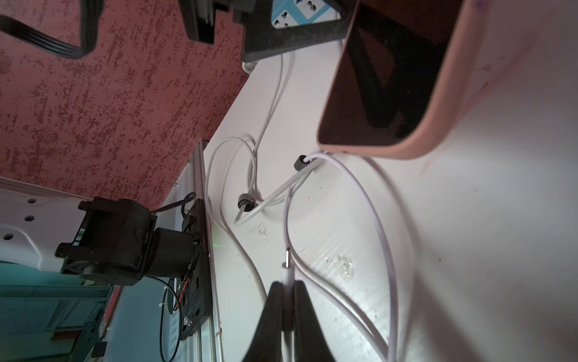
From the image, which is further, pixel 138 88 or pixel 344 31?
pixel 138 88

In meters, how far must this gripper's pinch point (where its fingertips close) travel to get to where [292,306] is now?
0.013

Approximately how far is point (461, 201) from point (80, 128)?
66.4cm

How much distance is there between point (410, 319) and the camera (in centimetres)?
11.4

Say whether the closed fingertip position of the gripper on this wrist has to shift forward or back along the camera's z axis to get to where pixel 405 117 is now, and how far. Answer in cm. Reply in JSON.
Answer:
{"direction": "back", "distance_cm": 2.9}

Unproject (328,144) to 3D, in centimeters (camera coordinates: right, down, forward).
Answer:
(2.3, -1.7, 10.7)

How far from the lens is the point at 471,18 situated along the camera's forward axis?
57mm

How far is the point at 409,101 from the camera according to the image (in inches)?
2.61

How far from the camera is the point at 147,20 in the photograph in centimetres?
38.8

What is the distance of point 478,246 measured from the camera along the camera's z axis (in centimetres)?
10.3

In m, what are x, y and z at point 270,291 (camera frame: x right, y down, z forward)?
(-0.006, 0.044, 0.086)

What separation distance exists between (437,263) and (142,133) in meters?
0.605

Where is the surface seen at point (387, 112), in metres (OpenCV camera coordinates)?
(0.037, -0.023, 0.074)

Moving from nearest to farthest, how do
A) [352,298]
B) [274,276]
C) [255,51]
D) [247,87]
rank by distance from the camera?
[255,51] → [352,298] → [274,276] → [247,87]

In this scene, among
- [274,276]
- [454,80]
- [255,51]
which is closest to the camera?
[454,80]

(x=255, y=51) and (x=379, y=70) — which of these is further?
(x=255, y=51)

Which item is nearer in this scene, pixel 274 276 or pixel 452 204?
pixel 452 204

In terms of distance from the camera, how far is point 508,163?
0.339ft

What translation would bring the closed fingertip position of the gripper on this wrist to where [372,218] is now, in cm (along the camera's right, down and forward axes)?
(6.1, -2.4, 4.8)

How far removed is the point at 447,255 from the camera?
0.362ft

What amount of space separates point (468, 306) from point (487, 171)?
0.214 feet

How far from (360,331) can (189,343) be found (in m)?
0.240

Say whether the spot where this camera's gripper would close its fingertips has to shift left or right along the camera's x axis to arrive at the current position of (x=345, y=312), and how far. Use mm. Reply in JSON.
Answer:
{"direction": "right", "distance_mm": 40}

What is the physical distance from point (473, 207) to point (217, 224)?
10.88 inches

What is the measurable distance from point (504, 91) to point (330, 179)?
117mm

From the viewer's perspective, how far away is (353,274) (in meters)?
0.143

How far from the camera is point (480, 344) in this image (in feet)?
0.305
